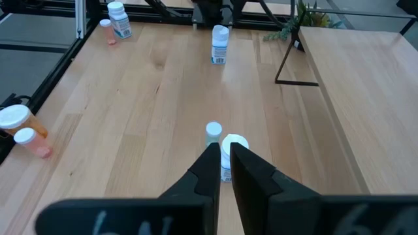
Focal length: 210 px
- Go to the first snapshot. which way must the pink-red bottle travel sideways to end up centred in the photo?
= right
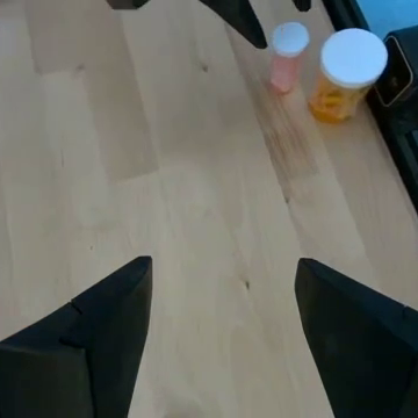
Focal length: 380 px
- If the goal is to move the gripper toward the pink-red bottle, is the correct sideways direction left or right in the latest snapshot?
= right
